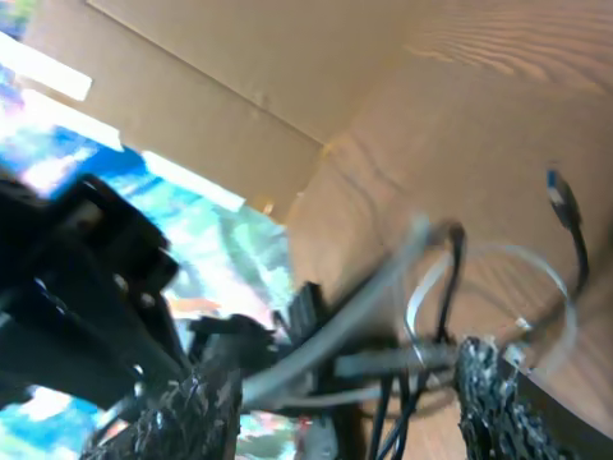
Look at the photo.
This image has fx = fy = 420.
(1) Let me know the depth of the surface at (201, 22). Use a full sentence.
Solution: In camera coordinates, the surface at (201, 22) has a depth of 82.1cm.
(2) If you measured from the camera, would the cardboard box near (189, 77) or the surface at (505, 188) be closer? Use a full sentence.
Solution: Out of the cardboard box near (189, 77) and the surface at (505, 188), closest to the camera is the surface at (505, 188).
(3) Kindly provide the distance between the surface at (44, 221) and the cardboard box near (189, 77). Use a full sentence.
Solution: The distance separating the surface at (44, 221) and the cardboard box near (189, 77) is roughly 75.9cm.
